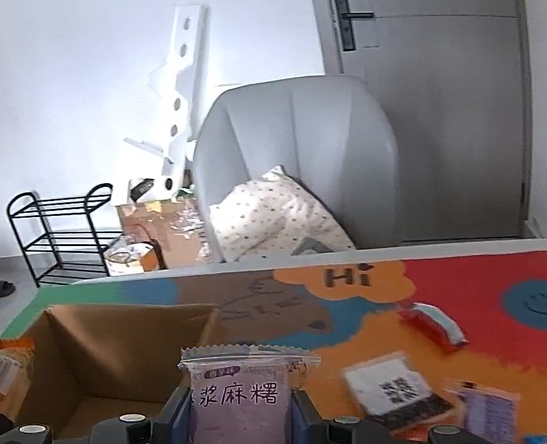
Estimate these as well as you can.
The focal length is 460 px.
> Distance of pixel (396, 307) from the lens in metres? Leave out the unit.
0.440
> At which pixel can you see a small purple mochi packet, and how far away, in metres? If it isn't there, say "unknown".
(239, 406), 0.124 metres
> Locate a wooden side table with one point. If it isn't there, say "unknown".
unknown
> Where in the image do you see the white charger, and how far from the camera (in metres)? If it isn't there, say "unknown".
unknown
